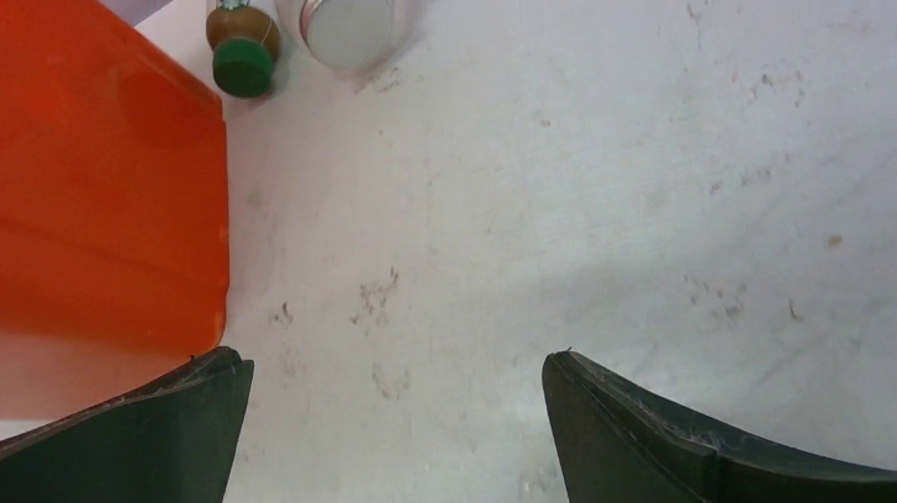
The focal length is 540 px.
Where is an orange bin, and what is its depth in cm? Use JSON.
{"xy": [58, 165], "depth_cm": 27.8}
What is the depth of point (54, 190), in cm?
27.2
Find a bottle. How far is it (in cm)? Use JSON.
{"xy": [244, 37], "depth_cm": 36.7}
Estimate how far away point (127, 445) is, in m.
0.085
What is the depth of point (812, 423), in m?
0.182
